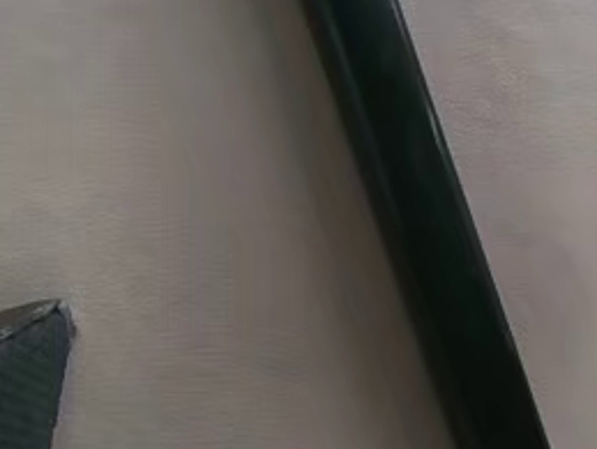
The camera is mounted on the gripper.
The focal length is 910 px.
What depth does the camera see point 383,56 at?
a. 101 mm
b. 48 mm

a

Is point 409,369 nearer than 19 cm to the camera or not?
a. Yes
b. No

a

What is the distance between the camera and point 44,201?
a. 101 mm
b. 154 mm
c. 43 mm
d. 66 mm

a

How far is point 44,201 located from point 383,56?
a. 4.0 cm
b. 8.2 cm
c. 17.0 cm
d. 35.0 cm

a

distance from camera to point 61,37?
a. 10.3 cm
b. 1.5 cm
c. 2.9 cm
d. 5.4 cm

a

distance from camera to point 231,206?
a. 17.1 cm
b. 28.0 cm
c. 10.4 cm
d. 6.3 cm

c

